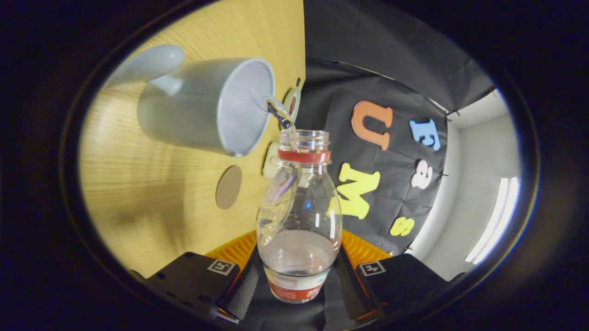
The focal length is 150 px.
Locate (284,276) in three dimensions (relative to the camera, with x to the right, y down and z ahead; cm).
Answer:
(-1.0, 8.6, 8.2)

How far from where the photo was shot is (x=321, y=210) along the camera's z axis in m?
0.087

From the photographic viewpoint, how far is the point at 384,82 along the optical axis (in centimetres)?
79.7

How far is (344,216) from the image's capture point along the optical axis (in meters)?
0.881

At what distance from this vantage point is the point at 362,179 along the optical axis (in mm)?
864

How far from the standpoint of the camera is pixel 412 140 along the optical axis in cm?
86.5

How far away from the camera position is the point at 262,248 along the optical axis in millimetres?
90

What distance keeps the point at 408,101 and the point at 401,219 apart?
1.064 meters

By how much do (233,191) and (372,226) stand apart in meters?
0.963

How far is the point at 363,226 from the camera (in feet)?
2.951

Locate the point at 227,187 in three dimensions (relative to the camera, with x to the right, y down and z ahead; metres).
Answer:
(-0.151, 0.039, 0.290)

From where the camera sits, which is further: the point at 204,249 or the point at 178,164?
the point at 204,249

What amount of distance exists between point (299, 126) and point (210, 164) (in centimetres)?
67.3

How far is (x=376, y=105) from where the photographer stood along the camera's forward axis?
82.6 centimetres

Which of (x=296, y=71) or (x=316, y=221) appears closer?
(x=316, y=221)

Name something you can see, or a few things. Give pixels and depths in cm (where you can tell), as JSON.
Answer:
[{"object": "clear plastic bottle", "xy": [299, 215]}, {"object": "round brown coaster", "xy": [228, 186], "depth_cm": 29.9}, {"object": "white mug", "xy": [202, 108]}, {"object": "light wooden table", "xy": [151, 193]}]

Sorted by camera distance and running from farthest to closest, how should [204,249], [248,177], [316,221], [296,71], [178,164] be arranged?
[296,71] → [248,177] → [204,249] → [178,164] → [316,221]

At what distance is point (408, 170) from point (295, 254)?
3.698 feet
